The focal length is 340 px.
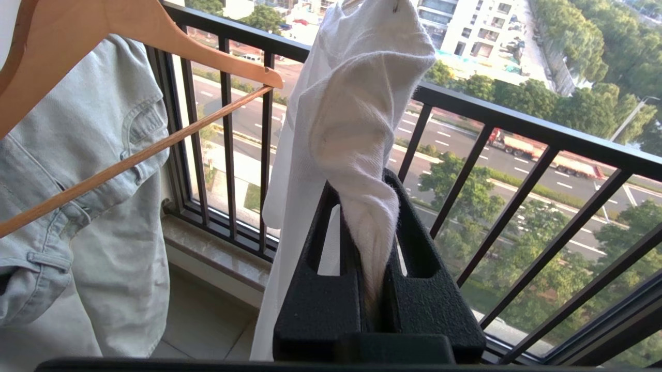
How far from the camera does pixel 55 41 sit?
21.9cm

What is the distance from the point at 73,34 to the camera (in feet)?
0.748

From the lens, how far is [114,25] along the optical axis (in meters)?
0.254

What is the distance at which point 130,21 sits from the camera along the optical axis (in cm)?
25.9

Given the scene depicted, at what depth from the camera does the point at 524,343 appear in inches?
40.82

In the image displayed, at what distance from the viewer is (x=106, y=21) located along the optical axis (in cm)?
24.7

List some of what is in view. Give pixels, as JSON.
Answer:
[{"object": "garment", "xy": [357, 103]}, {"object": "wooden hanger", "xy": [129, 30]}]

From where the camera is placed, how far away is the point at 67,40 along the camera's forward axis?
0.742 feet
